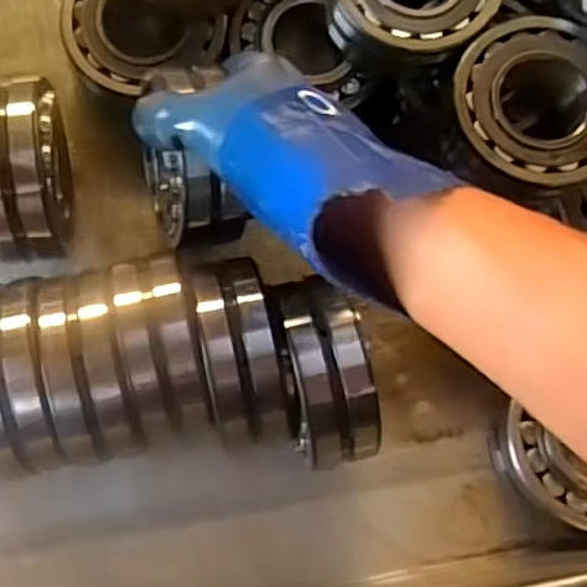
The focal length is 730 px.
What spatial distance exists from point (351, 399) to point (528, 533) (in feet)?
0.644

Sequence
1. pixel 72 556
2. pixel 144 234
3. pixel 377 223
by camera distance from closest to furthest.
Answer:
pixel 377 223, pixel 72 556, pixel 144 234

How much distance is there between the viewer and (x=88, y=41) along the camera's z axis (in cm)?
50.4

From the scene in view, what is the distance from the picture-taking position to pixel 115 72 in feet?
1.664

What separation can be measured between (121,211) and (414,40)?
0.782 ft

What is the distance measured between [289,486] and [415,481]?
0.291ft

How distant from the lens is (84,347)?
1.291 feet

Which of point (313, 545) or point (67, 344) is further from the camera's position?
point (313, 545)

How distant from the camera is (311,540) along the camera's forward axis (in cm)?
49.8

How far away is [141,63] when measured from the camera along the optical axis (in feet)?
1.664

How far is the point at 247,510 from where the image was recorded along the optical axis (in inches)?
19.56

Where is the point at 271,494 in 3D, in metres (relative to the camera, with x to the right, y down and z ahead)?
(-0.016, 0.136, 0.498)

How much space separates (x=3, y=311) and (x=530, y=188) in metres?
0.353

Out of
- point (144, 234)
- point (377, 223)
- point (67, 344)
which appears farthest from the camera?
point (144, 234)

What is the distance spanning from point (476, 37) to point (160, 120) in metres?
0.232

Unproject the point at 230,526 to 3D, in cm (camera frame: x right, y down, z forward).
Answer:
(-4.3, 15.7, 49.5)

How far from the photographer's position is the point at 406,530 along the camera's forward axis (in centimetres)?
50.8

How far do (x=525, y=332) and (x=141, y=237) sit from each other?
1.027 ft

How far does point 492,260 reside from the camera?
0.298m

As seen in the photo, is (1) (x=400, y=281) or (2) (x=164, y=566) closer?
(1) (x=400, y=281)

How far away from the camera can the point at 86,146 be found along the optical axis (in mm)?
538

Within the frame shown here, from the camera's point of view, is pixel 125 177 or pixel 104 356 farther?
pixel 125 177

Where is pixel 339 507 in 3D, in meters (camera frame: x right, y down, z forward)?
(0.030, 0.145, 0.505)
